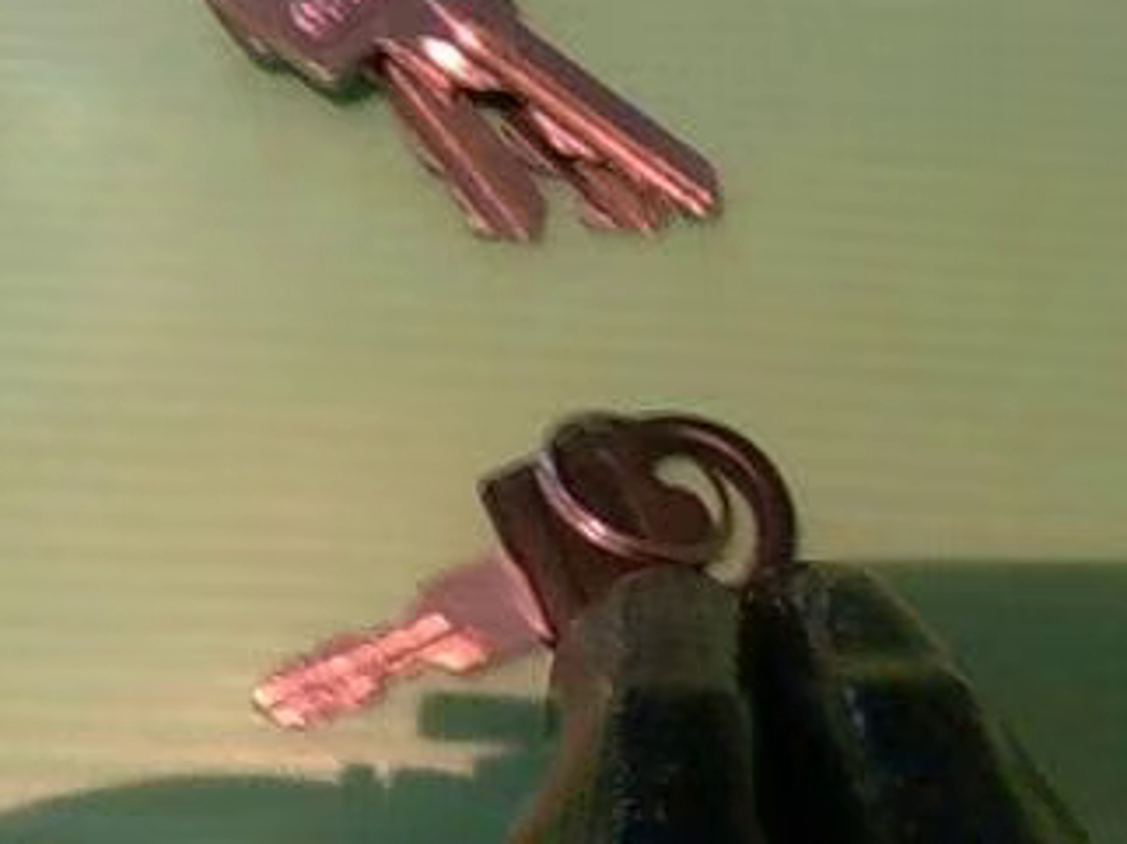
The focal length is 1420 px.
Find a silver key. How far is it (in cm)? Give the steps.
Position in the image: (474, 618)
Opposite edges: (255, 704), (528, 594)
Size in pixels = √((528 - 255)² + (704 - 594)²) = 294 px
Physical size ≈ 2.3 cm
Depth = focal length × physical size / size in pixels = 1420 × 2.3 / 294 = 11.1 cm
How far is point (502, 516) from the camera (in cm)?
11.4
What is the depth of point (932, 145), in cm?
13.0
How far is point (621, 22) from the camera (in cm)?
13.2
